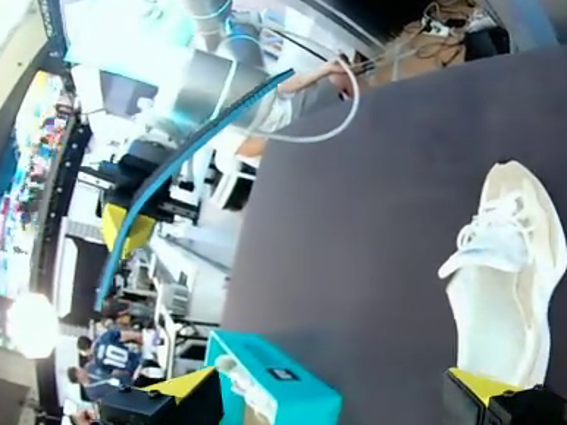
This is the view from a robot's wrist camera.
**How far is the surface at column 342, row 2 from where the picture was taken?
a: 5 ft
b: 10 ft
c: 20 ft
d: 3 ft**
a

**Which sits further from the lens, the surface at column 332, row 0 or the surface at column 165, row 338?
a: the surface at column 332, row 0
b: the surface at column 165, row 338**
b

**What distance is there between the surface at column 381, row 169 and the surface at column 342, row 2?
a: 11 ft
b: 5 ft**
b

**Report the depth value at the surface at column 222, row 261.
a: 6 ft
b: 10 ft**
b

**Please estimate how far the surface at column 165, row 338 lies from the surface at column 332, row 0.
a: 8 ft
b: 4 ft**
a

